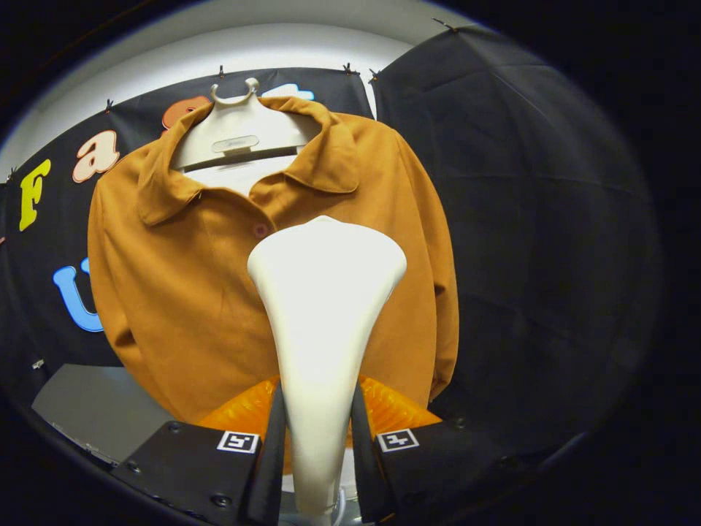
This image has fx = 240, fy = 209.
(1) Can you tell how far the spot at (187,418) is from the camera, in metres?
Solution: Looking through the camera, the spot at (187,418) is about 0.187 metres away.
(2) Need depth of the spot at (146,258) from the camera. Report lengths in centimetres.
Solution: The depth of the spot at (146,258) is 18.5 centimetres.
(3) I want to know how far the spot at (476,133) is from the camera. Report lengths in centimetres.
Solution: The spot at (476,133) has a depth from the camera of 55.5 centimetres.
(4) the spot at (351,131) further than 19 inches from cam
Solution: nope
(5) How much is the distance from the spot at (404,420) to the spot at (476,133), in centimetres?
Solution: Measured point to point, the spot at (404,420) and the spot at (476,133) are 80.7 centimetres apart.
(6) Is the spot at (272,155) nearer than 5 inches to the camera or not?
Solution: nope
